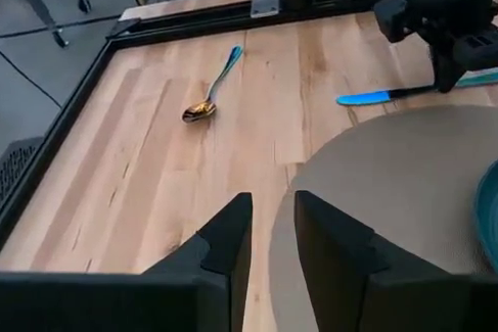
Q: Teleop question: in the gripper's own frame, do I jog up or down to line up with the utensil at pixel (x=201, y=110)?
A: down
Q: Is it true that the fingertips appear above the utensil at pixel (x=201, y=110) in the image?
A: no
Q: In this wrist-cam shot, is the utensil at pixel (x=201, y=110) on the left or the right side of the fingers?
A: left
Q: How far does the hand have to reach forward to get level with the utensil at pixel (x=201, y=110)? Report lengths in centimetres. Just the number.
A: 36.2
